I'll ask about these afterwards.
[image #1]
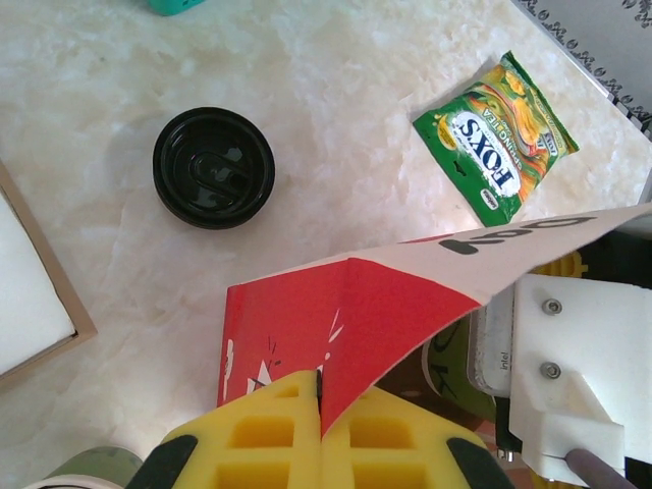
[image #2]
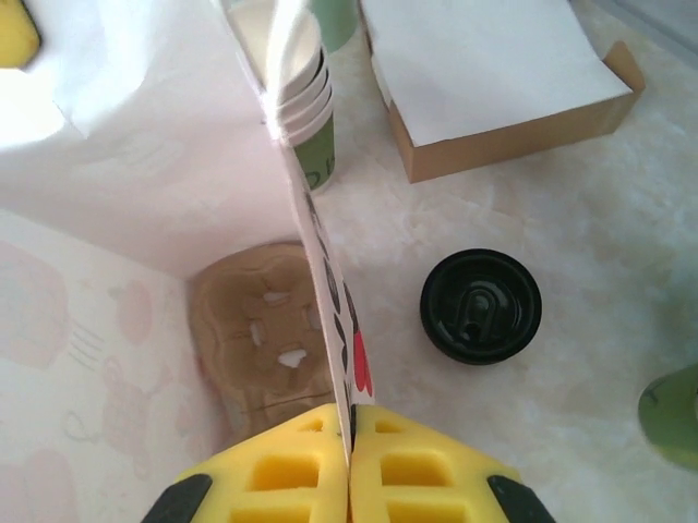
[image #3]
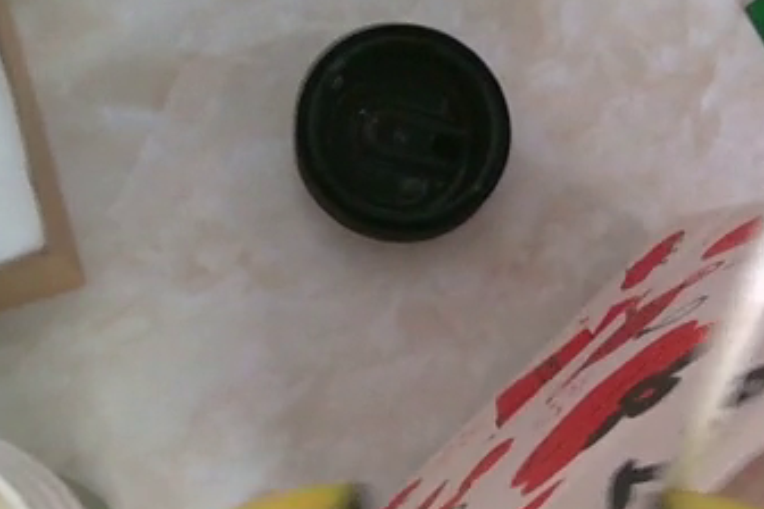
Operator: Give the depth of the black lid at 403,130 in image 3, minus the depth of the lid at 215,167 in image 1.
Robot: 6.9 cm.
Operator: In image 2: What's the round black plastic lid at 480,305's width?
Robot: 9.1 cm.
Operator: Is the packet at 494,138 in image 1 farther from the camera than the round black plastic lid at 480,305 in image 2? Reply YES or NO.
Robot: YES.
